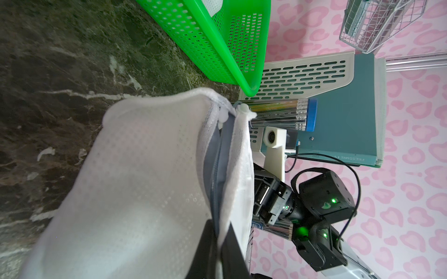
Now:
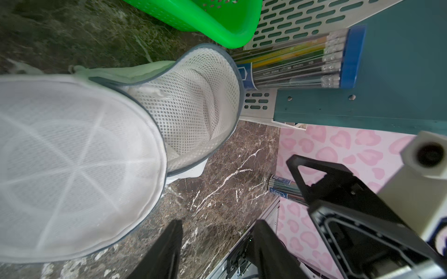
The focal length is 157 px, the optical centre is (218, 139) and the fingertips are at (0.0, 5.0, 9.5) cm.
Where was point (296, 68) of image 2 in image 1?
[280, 115]
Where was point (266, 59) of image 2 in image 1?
[260, 107]
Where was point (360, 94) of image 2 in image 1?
[316, 136]
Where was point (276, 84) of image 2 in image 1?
[267, 124]
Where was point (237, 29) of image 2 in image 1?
[251, 86]
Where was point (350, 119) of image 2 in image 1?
[312, 151]
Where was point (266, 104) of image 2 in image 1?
[255, 138]
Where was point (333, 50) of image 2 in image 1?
[301, 108]
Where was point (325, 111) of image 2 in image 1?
[296, 146]
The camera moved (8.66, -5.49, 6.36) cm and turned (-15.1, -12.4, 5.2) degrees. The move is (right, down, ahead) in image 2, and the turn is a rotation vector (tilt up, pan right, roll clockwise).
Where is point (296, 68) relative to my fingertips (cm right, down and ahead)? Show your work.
In image 1: (280, 115)
Lens distortion: small
With the camera's turn undone = (280, 115) rotated by (15.1, 12.4, -5.2) degrees = (327, 55)
Shift in x = 327 − 296 = 31 px
Pixels from centre = 327 − 218 = 109 px
Depth = (focal length × move right − pixels from centre × move ahead) ÷ shift = (157 × 8.66 − 109 × 6.36) ÷ 31 = (1359.62 − 693.24) ÷ 31 = 666.38 ÷ 31 = 21.5 cm
Right of the camera ≈ 10.8 cm
Down from the camera ≈ -9.1 cm
Offset = (right, down, depth) − fingertips = (10.8, -9.1, 21.5) − (0.0, 5.0, 9.5) = (10.8, -14.1, 12.0) cm
If I closed now, would that point be between the fingertips? no
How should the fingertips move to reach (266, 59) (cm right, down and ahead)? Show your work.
In image 1: (260, 107)
Lens distortion: small
With the camera's turn undone = (260, 107) rotated by (15.1, 12.4, -5.2) degrees = (300, 48)
Shift in x = 300 − 266 = 34 px
Pixels from centre = 300 − 218 = 82 px
Depth = (focal length × move right − pixels from centre × move ahead) ÷ shift = (157 × 8.66 − 82 × 6.36) ÷ 34 = (1359.62 − 521.52) ÷ 34 = 838.1 ÷ 34 = 24.7 cm
Right of the camera ≈ 7.6 cm
Down from the camera ≈ -11.8 cm
Offset = (right, down, depth) − fingertips = (7.6, -11.8, 24.7) − (0.0, 5.0, 9.5) = (7.6, -16.8, 15.2) cm
If I closed now, would that point be between the fingertips? no
